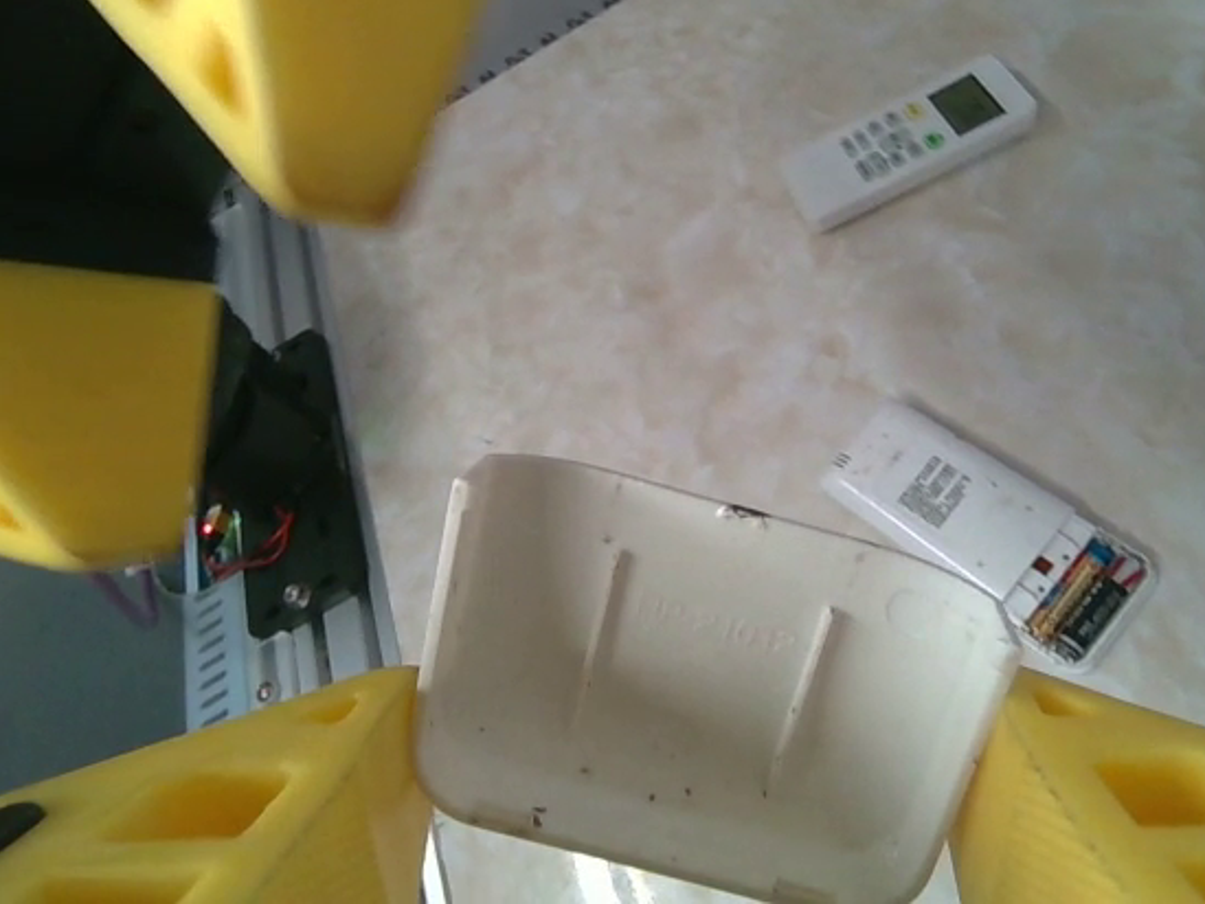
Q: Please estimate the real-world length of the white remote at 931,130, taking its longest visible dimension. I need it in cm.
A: 13.0 centimetres
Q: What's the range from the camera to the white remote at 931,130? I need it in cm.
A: 45.3 centimetres
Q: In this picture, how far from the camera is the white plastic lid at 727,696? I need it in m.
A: 0.085 metres
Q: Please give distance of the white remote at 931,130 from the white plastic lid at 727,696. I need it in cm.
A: 42.3 centimetres
